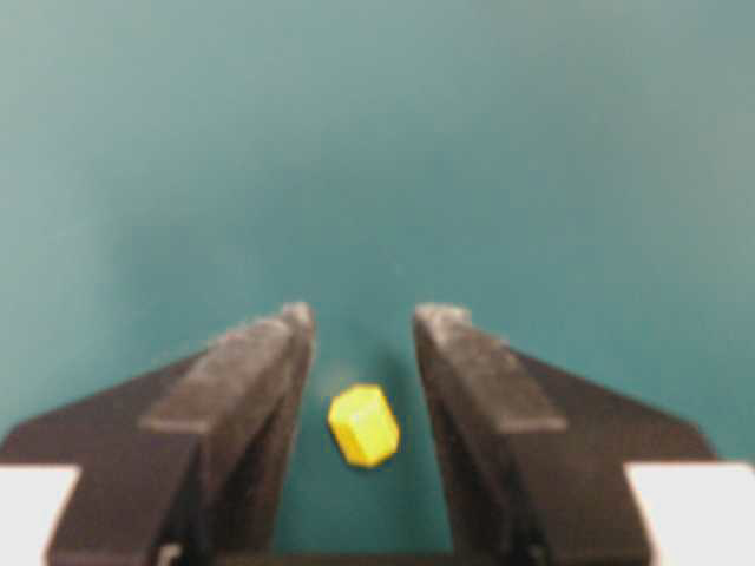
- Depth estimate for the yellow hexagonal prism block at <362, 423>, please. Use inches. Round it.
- 7 inches
